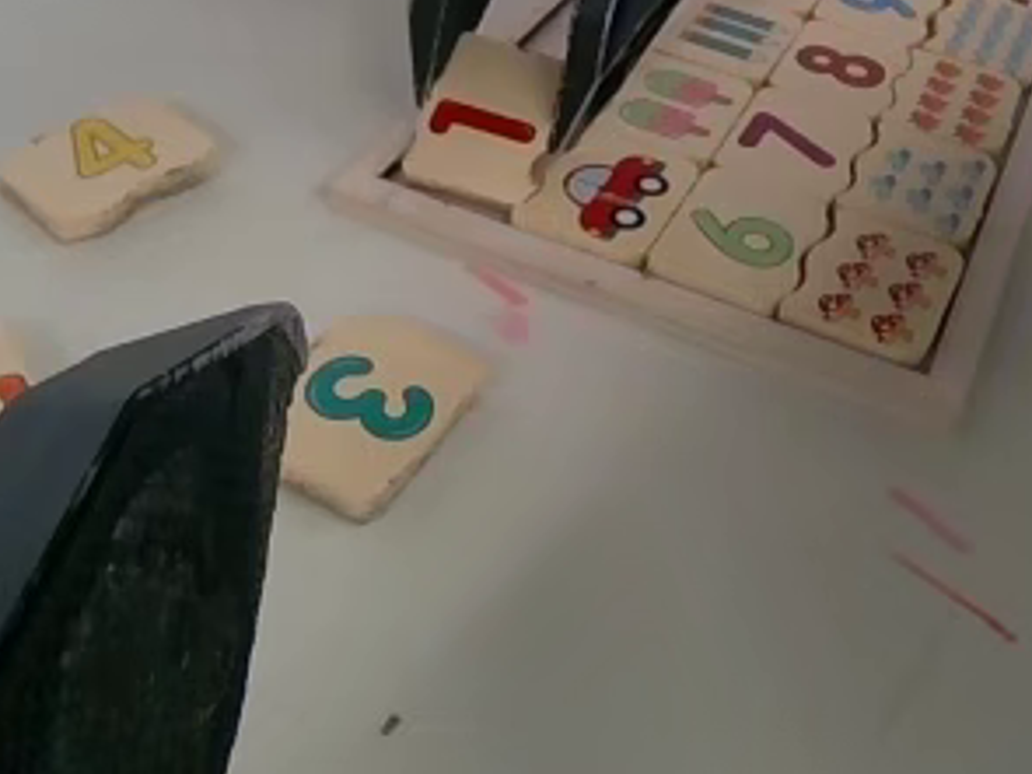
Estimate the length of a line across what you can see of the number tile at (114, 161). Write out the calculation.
Real span ~ 3.7 cm
Edges: (24, 208), (195, 119)
Apparent span = sqrt((195 - 24)**2 + (208 - 119)**2) = 193 px
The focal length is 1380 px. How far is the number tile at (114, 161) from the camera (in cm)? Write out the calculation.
Depth = focal length * real span / apparent span = 1380 * 3.7 / 193 = 26.5 cm
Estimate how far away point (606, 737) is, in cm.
18.5
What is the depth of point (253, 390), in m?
0.093
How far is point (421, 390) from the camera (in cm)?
22.9
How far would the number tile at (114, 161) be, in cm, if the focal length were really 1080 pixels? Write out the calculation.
Depth = focal length * real span / apparent span = 1080 * 3.7 / 193 = 20.7 cm
